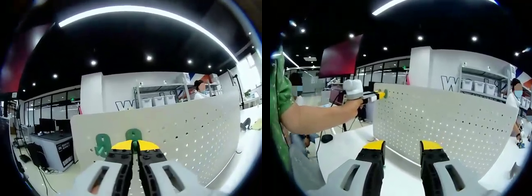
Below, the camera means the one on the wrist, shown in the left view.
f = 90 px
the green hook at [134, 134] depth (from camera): 0.13 m
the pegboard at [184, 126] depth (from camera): 0.14 m
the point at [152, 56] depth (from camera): 2.55 m
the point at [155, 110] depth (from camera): 0.14 m
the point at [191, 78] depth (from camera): 3.14 m
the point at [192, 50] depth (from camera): 2.20 m
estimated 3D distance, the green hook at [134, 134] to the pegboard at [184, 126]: 0.10 m
